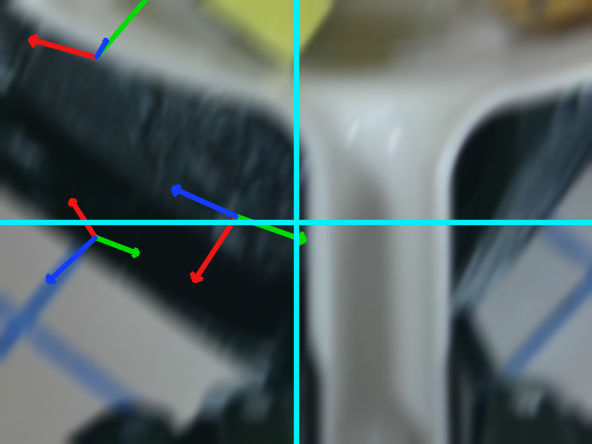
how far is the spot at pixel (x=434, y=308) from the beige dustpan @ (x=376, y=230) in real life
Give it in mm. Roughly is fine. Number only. 21
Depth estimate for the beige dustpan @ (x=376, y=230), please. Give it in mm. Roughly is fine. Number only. 141
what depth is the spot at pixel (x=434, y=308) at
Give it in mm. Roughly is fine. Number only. 139
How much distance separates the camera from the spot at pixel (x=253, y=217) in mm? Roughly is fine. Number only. 306
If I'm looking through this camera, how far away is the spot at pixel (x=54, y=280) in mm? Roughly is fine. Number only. 375
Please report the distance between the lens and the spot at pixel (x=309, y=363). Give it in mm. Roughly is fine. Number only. 135
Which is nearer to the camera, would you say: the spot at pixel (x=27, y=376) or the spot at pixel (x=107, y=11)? spot at pixel (x=107, y=11)
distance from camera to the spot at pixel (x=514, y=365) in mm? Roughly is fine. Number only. 370
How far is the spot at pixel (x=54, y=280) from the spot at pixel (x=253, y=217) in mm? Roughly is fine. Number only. 139
